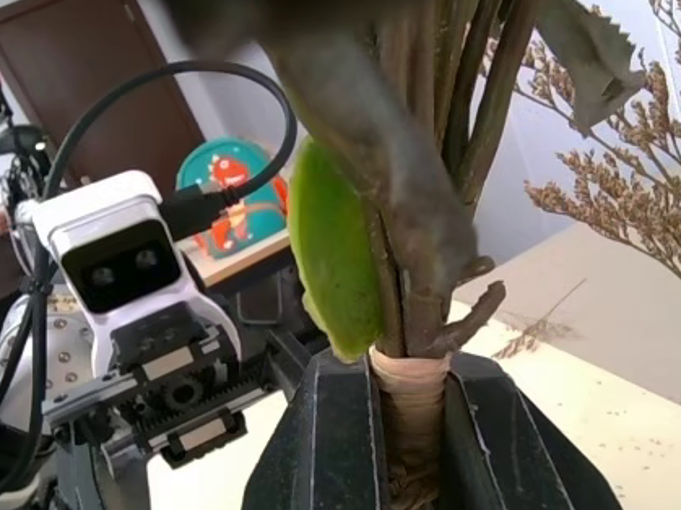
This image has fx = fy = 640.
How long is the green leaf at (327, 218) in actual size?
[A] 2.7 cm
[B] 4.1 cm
A
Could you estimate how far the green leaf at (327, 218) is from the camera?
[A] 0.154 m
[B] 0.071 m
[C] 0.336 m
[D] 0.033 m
B
